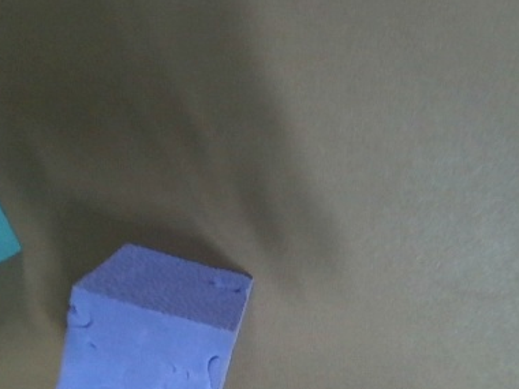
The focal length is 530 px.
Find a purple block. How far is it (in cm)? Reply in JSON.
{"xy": [156, 318], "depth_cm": 18.5}
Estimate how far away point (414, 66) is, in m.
0.217
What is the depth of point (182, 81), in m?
0.225
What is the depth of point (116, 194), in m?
0.237
